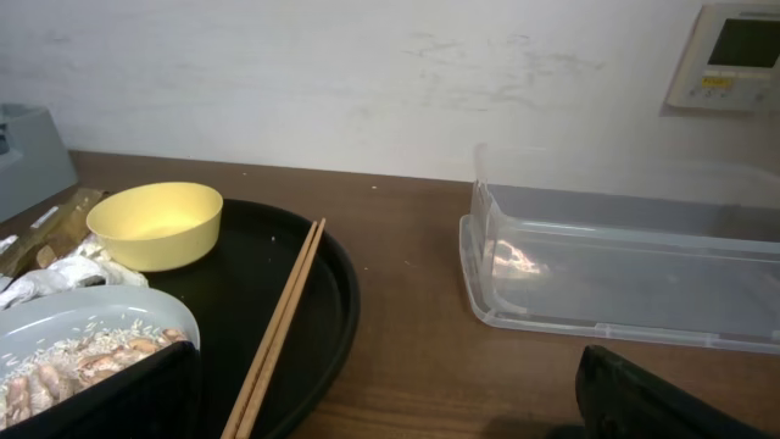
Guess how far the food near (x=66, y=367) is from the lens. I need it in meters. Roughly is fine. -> The depth is 0.27m.
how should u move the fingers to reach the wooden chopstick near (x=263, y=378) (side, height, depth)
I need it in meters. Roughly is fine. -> Roughly 0.09m left, 0.14m down and 0.13m forward.
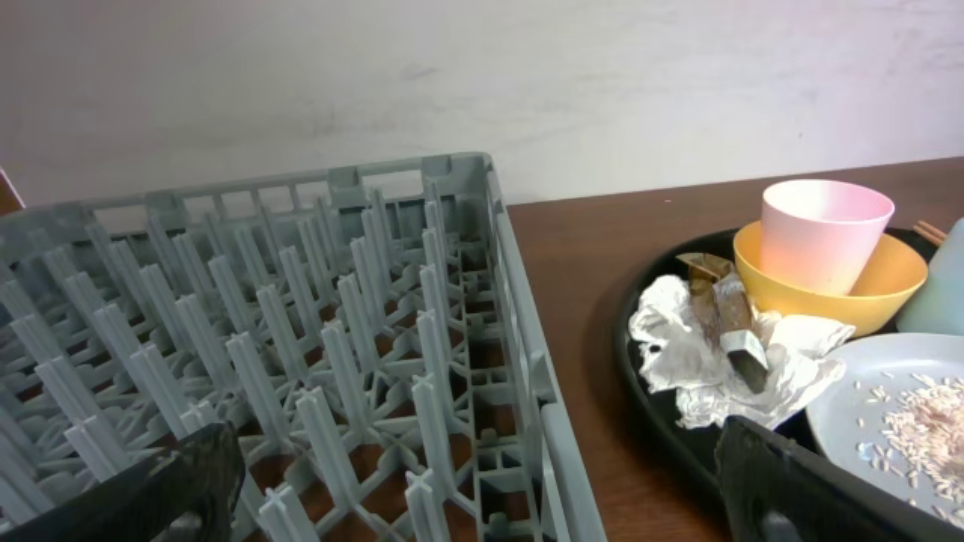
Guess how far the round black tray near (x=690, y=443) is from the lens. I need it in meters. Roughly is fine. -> The depth is 0.28m.
